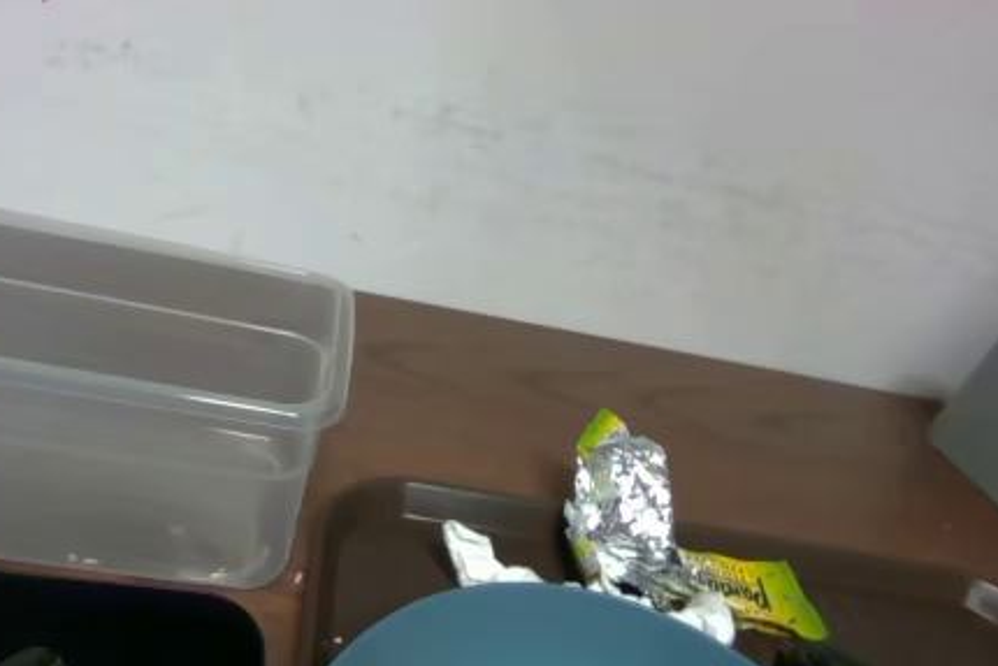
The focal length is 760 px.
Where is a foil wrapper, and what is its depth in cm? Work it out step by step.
Location: (623, 514)
Edge pixels: (568, 527), (671, 498)
Size in pixels = sqrt((671 - 568)**2 + (527 - 498)**2) = 107 px
True size ~ 5.3 cm
Distance from the camera = focal length * true size / size in pixels = 760 * 5.3 / 107 = 37.6 cm
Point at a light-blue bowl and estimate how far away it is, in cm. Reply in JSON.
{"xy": [514, 646], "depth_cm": 28.8}
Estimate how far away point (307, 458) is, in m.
0.29
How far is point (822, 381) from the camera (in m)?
0.69
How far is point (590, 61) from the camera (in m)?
0.54
